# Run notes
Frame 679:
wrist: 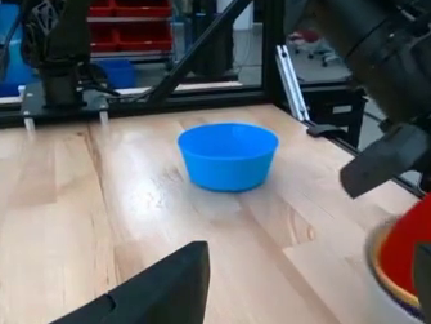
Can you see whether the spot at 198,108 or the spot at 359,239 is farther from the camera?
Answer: The spot at 198,108
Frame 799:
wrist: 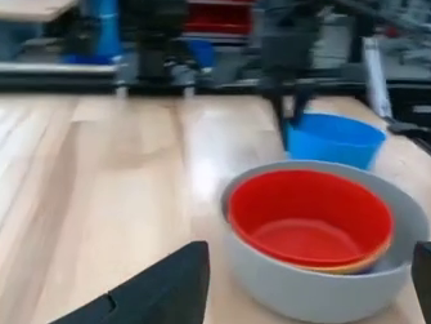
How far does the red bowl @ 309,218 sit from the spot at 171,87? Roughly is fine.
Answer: 436 mm
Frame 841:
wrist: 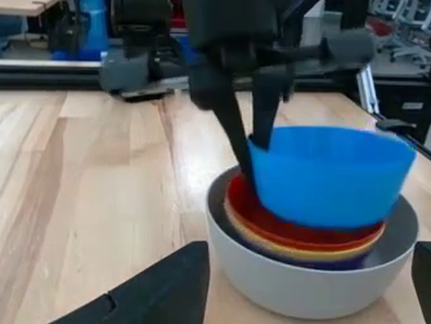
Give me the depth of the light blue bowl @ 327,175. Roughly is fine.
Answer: 232 mm
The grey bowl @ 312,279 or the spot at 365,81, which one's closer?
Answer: The grey bowl @ 312,279
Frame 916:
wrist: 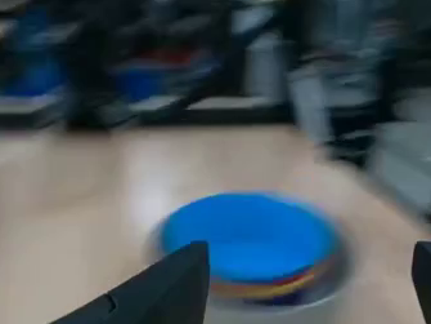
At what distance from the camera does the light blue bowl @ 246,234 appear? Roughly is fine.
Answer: 351 mm
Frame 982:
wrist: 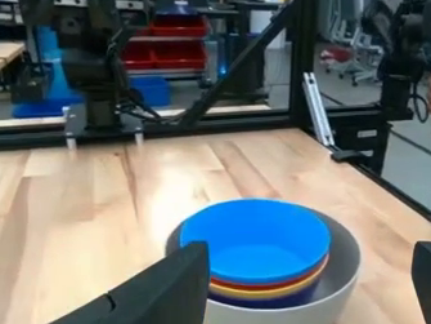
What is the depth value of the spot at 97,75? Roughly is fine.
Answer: 689 mm
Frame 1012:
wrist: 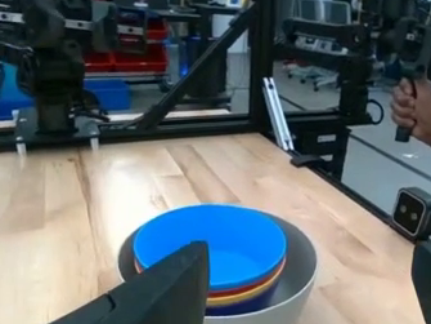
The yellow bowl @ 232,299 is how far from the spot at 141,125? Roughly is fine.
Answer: 548 mm
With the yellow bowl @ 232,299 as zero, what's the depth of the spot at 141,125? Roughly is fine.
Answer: 505 mm
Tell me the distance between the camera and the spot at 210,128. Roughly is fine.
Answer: 817 mm
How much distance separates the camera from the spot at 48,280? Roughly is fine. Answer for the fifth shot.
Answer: 393 mm
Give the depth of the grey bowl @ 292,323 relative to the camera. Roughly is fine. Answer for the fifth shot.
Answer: 271 mm
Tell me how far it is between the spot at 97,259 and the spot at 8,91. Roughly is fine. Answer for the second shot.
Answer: 466 mm
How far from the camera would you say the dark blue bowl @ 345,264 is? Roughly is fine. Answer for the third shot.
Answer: 251 mm
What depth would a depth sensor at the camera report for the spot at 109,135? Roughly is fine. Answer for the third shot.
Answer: 550 mm
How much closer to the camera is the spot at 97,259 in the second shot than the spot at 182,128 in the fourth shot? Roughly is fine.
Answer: 434 mm
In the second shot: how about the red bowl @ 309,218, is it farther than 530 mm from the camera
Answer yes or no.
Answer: No
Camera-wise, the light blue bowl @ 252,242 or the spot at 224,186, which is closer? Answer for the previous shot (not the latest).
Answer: The light blue bowl @ 252,242
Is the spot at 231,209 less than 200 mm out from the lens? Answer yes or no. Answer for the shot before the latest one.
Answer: No
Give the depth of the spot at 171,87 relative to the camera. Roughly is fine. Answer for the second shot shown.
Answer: 716 mm
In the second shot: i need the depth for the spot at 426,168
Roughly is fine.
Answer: 510 mm
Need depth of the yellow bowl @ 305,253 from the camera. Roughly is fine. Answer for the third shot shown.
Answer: 248 mm
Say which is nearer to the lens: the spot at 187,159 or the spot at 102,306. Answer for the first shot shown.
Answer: The spot at 102,306
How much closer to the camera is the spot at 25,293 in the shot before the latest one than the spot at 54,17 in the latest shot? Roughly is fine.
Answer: 132 mm
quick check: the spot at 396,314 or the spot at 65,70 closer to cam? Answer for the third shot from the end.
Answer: The spot at 396,314
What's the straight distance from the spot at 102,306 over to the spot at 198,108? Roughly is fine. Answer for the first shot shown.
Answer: 717 mm
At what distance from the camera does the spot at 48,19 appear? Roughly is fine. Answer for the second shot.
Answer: 2050 mm
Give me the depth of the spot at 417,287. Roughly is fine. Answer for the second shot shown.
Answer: 96 mm
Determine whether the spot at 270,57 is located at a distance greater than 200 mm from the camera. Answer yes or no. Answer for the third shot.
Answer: Yes
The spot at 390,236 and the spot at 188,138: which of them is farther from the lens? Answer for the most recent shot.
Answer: The spot at 188,138
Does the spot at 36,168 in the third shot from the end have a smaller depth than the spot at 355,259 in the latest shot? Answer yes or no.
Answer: No
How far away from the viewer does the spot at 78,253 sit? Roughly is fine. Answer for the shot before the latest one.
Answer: 433 mm
